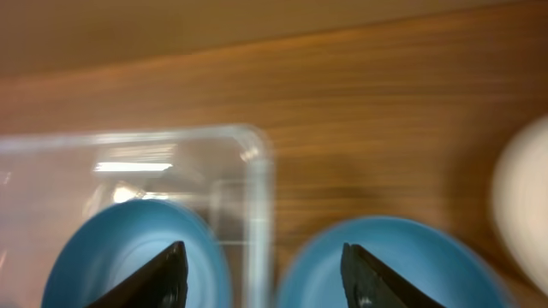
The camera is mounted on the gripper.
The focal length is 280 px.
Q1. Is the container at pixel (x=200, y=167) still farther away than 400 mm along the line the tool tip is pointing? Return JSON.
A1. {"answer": false}

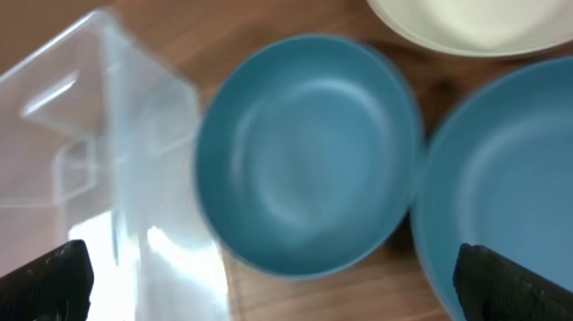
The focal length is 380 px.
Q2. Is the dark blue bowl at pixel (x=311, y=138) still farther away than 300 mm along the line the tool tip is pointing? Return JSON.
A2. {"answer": false}

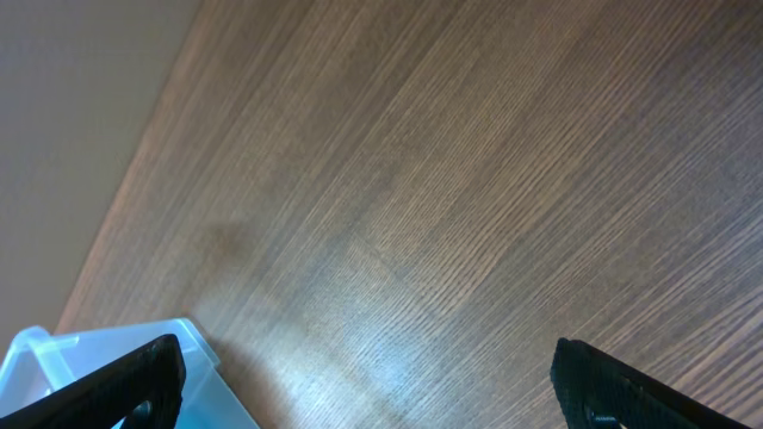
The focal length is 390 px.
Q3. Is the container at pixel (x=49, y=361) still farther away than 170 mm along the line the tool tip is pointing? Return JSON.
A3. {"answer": false}

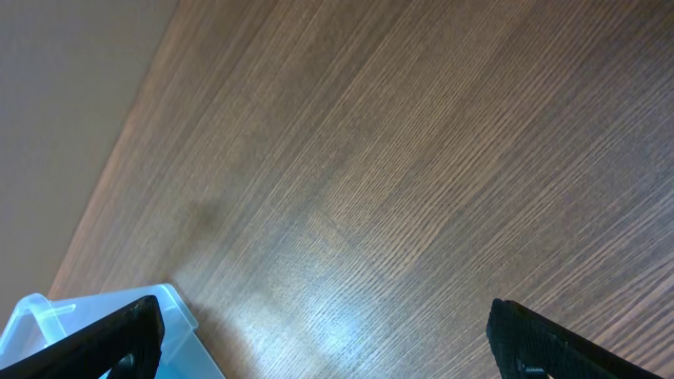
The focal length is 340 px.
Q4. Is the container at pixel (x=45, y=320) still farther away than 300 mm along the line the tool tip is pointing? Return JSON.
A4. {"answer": false}

